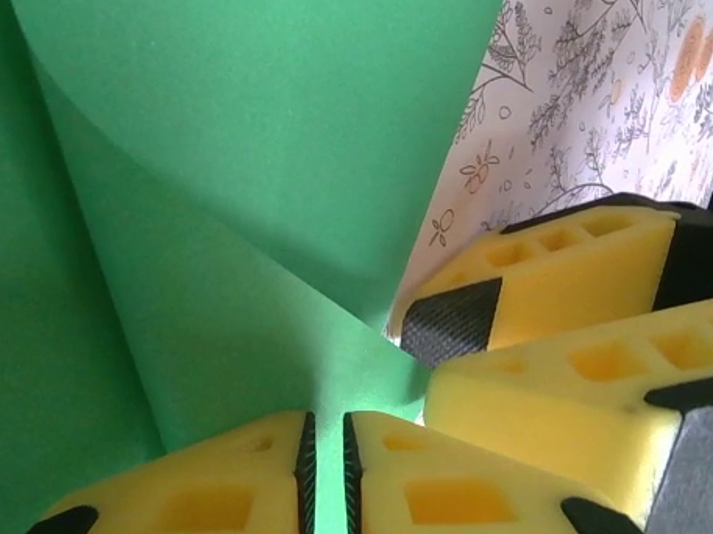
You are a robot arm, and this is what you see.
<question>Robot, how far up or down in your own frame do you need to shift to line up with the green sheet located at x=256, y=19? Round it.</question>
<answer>6cm up</answer>
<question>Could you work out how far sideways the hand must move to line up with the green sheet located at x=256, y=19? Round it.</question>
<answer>1cm to the left</answer>
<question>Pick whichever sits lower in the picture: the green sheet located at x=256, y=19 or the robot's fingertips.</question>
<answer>the robot's fingertips</answer>
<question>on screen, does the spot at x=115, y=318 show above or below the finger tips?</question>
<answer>above</answer>
